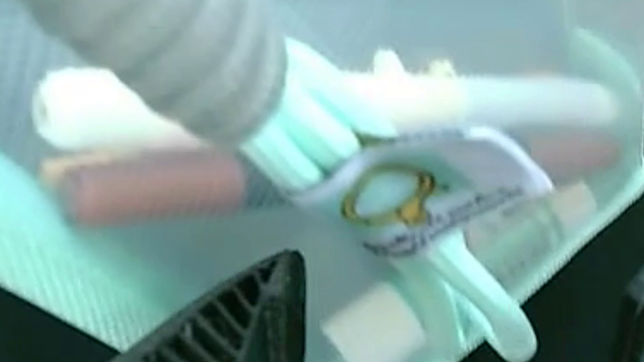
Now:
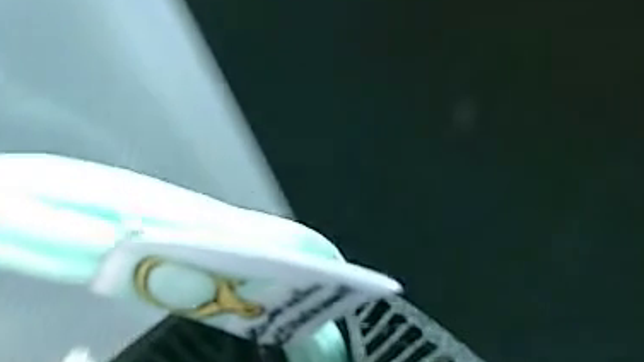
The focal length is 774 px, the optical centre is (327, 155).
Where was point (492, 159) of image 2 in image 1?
out of view
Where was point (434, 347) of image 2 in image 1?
on the gripper
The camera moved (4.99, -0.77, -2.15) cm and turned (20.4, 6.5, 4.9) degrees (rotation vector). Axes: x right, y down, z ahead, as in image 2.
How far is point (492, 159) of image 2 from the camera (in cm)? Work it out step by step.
Same point in image 1: out of view, so can't triangulate
Depth by eye ≈ 32.1 cm
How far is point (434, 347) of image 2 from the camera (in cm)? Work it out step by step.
Same point in image 1: it moves with the camera, so can't triangulate
Depth by eye ≈ 10.7 cm
